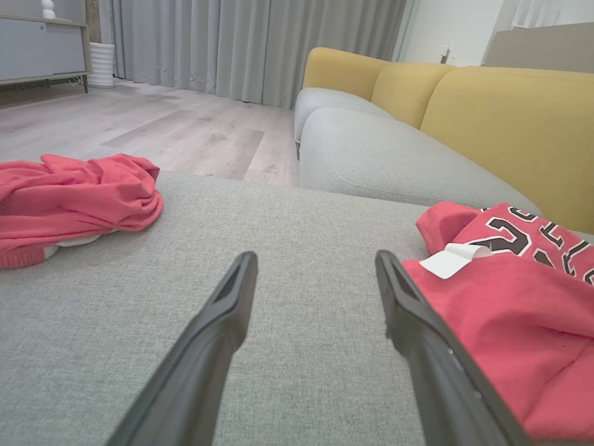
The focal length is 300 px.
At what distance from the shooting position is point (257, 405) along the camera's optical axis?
0.160m

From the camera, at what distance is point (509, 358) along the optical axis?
7.04 inches

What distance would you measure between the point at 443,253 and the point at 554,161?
2.517 ft

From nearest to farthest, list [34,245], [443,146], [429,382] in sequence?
[429,382], [34,245], [443,146]

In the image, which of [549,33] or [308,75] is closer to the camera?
[549,33]

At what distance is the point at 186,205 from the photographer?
34.0 cm

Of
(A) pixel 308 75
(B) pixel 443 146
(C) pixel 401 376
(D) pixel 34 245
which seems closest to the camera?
(C) pixel 401 376

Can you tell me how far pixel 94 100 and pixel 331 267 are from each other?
2749mm

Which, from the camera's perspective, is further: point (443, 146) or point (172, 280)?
point (443, 146)

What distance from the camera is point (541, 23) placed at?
1475 millimetres

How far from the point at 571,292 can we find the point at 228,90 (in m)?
3.793

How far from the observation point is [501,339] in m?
0.190

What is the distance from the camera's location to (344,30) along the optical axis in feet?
10.758

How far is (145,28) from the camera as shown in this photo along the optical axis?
325.8 cm

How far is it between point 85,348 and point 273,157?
1.737 m

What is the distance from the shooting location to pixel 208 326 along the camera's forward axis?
0.073 meters

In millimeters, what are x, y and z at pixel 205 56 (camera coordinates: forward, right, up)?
(3409, -997, 1813)

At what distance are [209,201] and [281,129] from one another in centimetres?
231.5

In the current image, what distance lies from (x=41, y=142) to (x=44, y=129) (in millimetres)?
239

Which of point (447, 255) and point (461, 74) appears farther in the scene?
point (461, 74)

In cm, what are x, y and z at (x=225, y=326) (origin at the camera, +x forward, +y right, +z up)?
(7.5, -1.8, -2.6)

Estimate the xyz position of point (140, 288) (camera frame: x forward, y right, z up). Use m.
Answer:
(0.219, -0.111, -0.047)

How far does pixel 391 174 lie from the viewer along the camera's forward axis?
0.679m
